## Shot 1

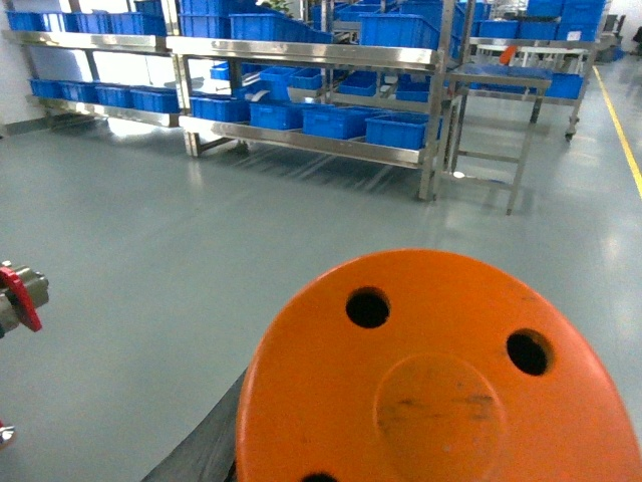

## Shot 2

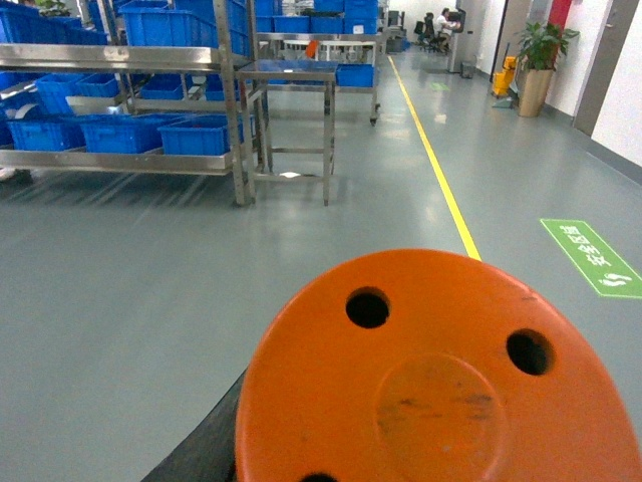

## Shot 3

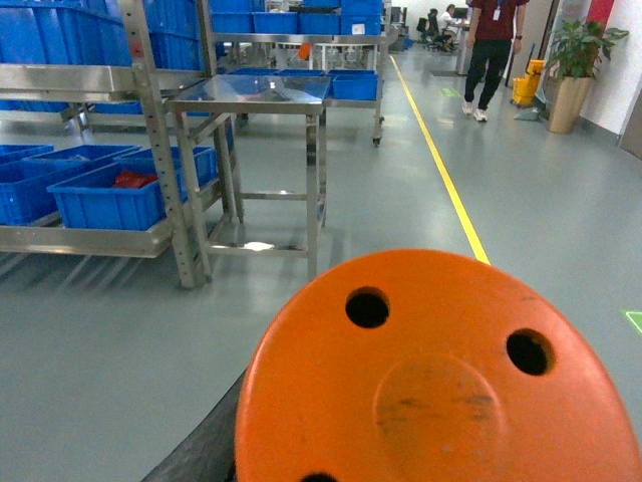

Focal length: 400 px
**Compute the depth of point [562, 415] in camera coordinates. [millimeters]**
Around 68mm.

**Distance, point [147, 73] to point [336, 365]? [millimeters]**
Around 1446mm.

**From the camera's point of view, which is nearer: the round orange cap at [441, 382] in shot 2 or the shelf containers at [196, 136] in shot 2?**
The round orange cap.

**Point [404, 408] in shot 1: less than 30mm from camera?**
Nope.

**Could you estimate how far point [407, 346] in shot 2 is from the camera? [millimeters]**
Around 79mm.

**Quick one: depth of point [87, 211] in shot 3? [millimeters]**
Around 1445mm.

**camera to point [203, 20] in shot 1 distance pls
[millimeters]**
Around 2590mm.

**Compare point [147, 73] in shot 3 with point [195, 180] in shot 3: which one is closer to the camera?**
Point [147, 73] in shot 3.

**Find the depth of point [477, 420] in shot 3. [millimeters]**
Around 68mm.

